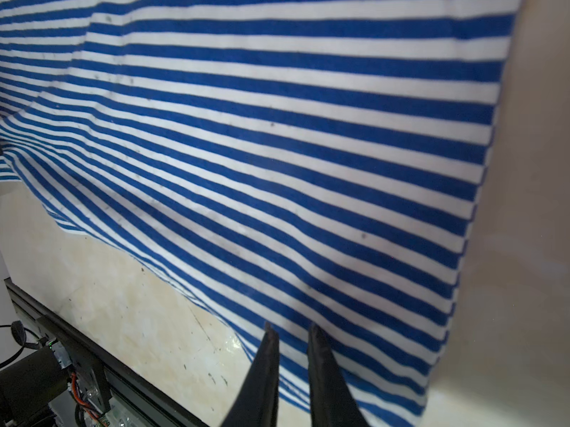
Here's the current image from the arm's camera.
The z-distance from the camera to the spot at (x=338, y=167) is 0.079 m.
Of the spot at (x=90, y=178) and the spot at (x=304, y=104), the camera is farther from the spot at (x=90, y=178).
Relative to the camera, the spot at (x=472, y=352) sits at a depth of 0.080 m.
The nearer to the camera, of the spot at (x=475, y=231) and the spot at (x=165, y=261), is the spot at (x=475, y=231).
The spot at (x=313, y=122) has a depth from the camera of 0.076 m.
